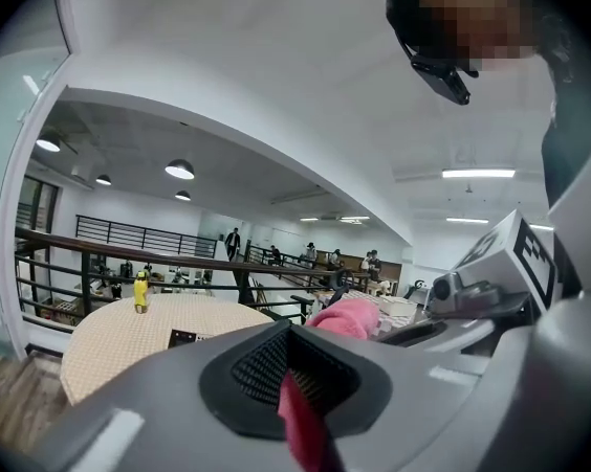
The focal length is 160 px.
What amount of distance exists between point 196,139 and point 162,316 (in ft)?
15.29

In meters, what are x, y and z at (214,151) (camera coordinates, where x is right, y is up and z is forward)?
(-2.375, 2.556, 4.103)

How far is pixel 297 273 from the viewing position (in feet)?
5.92

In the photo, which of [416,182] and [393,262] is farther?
[393,262]

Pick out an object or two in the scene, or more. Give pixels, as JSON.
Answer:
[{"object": "cloth", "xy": [305, 431]}]

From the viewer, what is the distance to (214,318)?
30.20 inches

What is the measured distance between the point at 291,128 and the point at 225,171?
15.022 ft

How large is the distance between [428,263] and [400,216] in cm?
242.0

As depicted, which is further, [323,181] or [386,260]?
[386,260]

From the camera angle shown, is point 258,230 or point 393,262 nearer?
point 393,262

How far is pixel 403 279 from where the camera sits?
537.4 centimetres

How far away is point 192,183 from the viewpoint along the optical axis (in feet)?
17.64

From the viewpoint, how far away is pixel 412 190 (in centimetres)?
412.1

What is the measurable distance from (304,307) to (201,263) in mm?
1086

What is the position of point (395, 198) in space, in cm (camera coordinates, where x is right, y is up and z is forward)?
(279.5, 108.1, 401.0)

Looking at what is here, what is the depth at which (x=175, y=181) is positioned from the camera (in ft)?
16.29

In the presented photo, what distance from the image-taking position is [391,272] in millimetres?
5718

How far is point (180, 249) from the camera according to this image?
5747 millimetres
